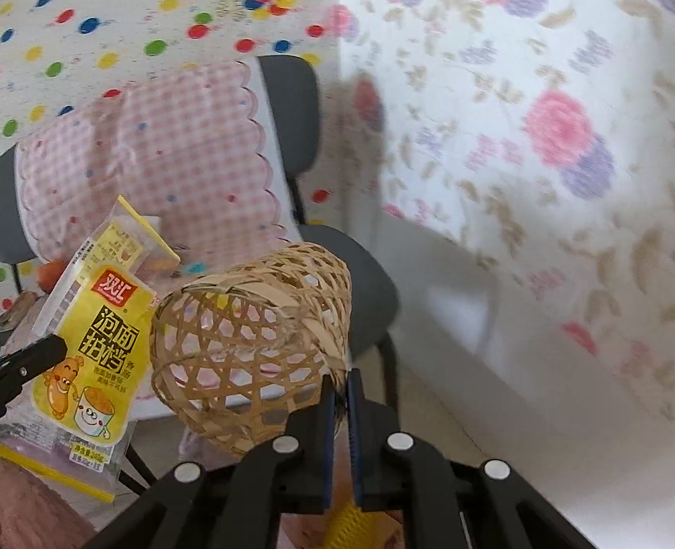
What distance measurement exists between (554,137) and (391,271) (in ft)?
1.798

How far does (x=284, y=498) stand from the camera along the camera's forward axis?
0.058 m

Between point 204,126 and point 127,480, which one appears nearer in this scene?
point 127,480

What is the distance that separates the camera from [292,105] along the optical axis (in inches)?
20.44

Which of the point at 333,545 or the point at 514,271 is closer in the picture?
the point at 333,545

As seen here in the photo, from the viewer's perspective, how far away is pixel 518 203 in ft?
1.345

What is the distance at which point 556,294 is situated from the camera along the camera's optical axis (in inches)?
14.89

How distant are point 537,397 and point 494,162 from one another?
0.406m

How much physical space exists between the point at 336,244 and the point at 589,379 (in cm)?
44.9

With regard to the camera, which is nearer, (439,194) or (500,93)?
(500,93)

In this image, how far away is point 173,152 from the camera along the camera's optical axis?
486 millimetres

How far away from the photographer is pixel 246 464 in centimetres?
6.3

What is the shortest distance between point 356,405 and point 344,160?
0.859 metres

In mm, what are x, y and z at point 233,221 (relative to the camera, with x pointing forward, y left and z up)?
(570, 197, 105)

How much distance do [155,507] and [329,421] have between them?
0.054 m

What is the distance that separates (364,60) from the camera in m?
0.629

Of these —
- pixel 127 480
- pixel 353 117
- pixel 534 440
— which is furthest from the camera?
pixel 353 117

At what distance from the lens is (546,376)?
1.355 feet

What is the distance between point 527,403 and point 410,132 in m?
0.577

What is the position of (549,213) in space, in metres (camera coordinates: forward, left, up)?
(0.362, -0.299, 0.094)

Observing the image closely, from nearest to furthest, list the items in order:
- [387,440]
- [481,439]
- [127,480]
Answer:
[387,440]
[127,480]
[481,439]

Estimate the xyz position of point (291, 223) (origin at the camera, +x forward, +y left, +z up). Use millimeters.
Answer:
(580, 86, 96)

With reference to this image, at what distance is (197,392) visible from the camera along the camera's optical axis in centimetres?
11.3
